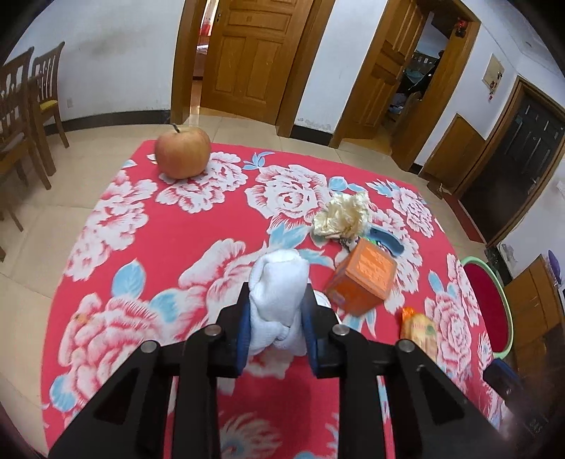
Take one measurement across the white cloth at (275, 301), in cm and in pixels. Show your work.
Real span ≈ 2.4 cm
Edge pixels: (250, 301), (300, 302)
Span in pixels = √((300 - 250)² + (302 - 301)²) = 50 px
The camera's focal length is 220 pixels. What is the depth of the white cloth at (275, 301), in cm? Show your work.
Distance = focal length · real span / span in pixels = 220 · 2.4 / 50 = 10.6 cm
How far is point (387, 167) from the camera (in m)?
1.854
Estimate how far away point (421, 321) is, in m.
0.168
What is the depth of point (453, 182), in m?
2.021
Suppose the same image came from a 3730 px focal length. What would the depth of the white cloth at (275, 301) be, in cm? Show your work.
Distance = focal length · real span / span in pixels = 3730 · 2.4 / 50 = 179.0 cm
